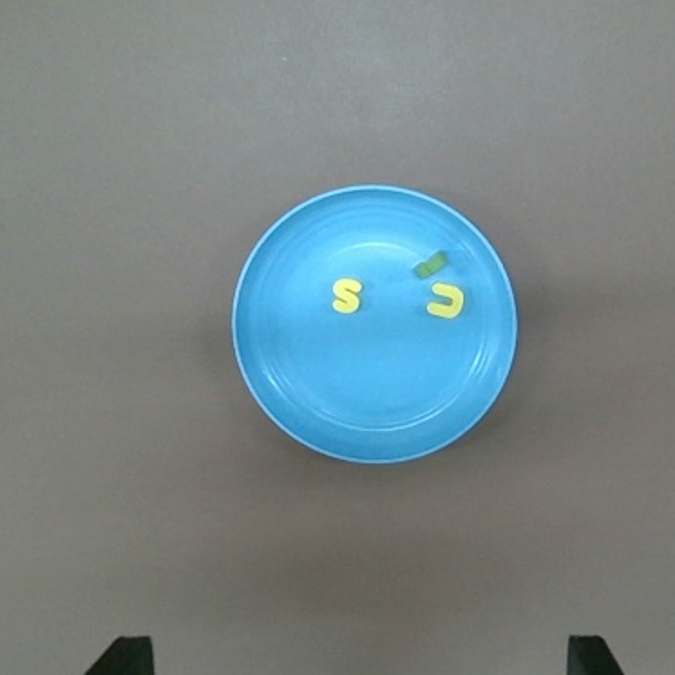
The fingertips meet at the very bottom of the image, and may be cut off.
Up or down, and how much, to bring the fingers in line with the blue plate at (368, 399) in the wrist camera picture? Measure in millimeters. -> 21 mm up
